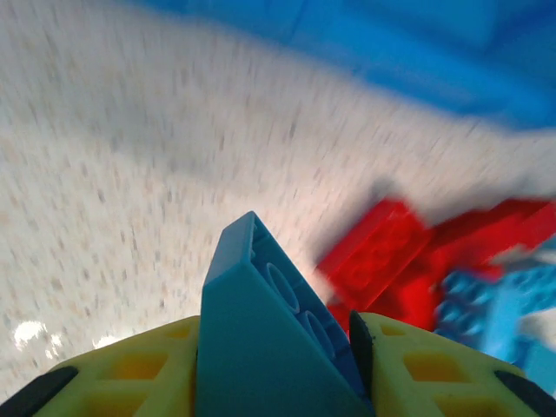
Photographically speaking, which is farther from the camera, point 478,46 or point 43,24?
point 478,46

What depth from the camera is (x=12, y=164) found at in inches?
6.30

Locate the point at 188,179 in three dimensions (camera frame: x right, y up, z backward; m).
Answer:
(-0.048, 0.015, -0.182)

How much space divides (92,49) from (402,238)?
0.191 m

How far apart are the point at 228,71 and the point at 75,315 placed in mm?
151

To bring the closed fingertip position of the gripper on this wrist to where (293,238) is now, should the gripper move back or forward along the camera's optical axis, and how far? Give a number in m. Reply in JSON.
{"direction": "forward", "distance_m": 0.107}

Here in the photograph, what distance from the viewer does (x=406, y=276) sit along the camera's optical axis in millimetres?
193

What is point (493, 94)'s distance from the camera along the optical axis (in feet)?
0.533

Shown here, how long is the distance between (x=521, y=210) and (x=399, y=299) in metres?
0.107

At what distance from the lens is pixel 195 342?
7.2 centimetres

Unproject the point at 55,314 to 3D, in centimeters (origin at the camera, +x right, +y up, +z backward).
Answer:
(-11.3, -5.4, -17.0)

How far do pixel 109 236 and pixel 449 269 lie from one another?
18.8 cm

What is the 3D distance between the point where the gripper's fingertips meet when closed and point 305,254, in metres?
0.111

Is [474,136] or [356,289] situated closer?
[356,289]

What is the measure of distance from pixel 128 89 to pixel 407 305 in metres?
0.188

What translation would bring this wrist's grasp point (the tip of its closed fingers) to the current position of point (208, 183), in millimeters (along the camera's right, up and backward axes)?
(-39, 47, -92)

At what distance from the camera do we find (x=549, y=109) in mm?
169

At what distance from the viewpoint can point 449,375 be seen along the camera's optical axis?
0.214 feet

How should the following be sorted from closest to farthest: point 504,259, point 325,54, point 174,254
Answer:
1. point 325,54
2. point 174,254
3. point 504,259

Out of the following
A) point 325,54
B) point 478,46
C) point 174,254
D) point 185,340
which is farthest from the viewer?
point 478,46

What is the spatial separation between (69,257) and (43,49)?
102 mm

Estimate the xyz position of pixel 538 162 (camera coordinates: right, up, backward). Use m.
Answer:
(0.190, 0.033, -0.244)

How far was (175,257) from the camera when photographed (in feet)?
0.602

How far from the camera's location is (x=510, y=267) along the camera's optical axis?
0.774 feet

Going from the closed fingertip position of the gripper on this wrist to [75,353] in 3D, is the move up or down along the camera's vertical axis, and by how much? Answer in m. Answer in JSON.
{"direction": "down", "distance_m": 0.041}

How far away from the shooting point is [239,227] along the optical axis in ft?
0.322

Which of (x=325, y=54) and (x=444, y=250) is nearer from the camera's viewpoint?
(x=325, y=54)
